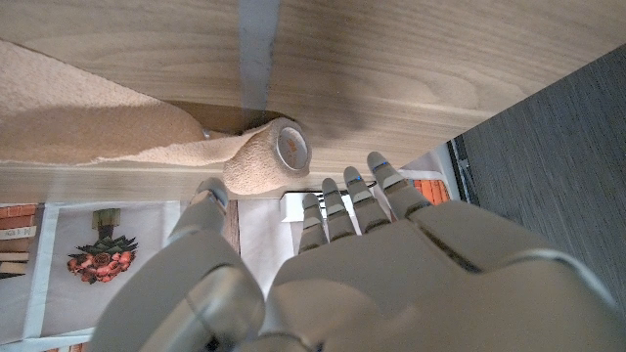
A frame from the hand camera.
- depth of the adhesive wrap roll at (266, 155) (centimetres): 16.3
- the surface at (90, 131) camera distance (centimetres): 14.1
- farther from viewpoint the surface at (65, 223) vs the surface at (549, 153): surface at (549, 153)
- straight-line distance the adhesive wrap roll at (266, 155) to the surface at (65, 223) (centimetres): 45.3
